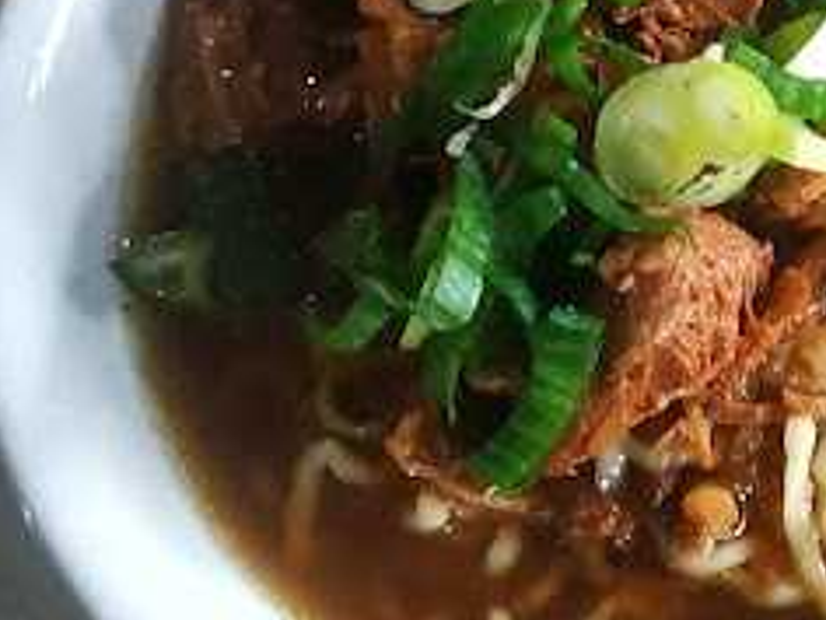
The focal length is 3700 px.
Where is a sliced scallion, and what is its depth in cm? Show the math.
Position in the image: (544, 401)
Edge pixels: (495, 492), (589, 310)
Size in the image = √((589 − 495)² + (492 − 310)²) = 205 px
Actual size ≈ 2.2 cm
Depth = focal length × actual size ÷ size in the image = 3700 × 2.2 ÷ 205 = 39.7 cm
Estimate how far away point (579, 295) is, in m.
0.405
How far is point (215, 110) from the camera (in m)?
0.424
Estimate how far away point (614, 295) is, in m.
0.400
